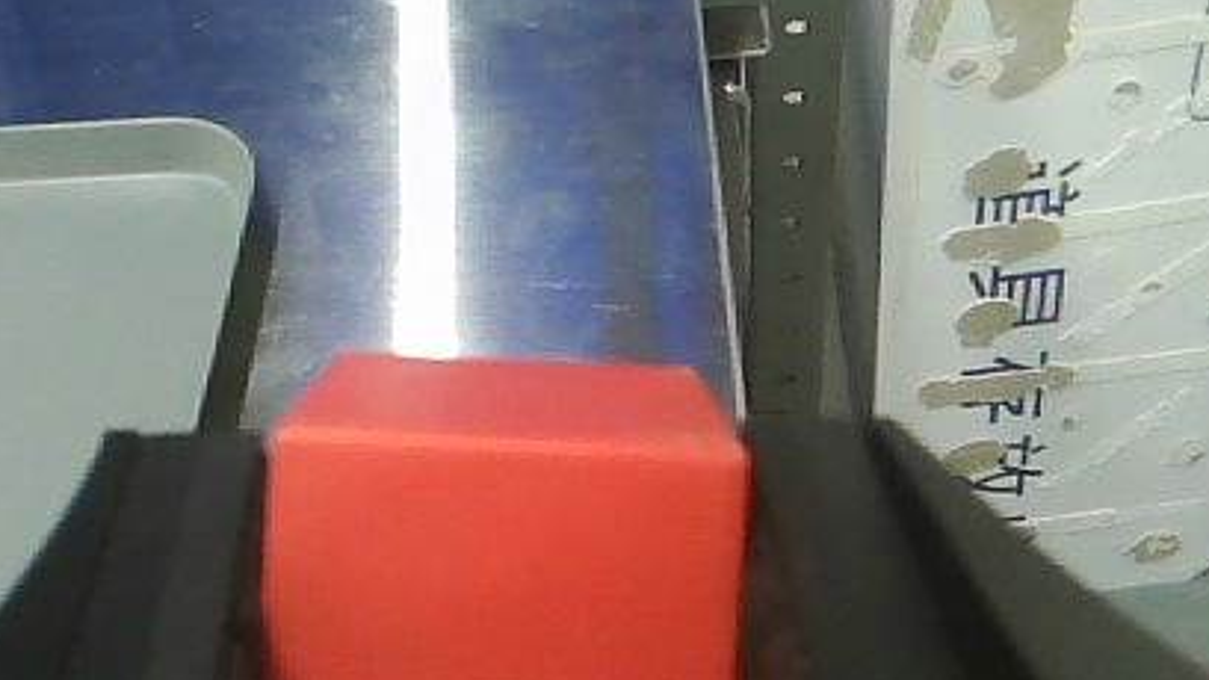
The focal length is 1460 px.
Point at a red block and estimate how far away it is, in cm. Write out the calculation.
Position in the image: (501, 583)
Edges: (263, 619), (733, 628)
Apparent span = sqrt((733 - 263)**2 + (628 - 619)**2) = 470 px
True span ~ 3.2 cm
Depth = focal length * true span / apparent span = 1460 * 3.2 / 470 = 9.9 cm
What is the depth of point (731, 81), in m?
0.742
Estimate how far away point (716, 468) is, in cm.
9.8
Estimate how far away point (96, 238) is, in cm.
44.6
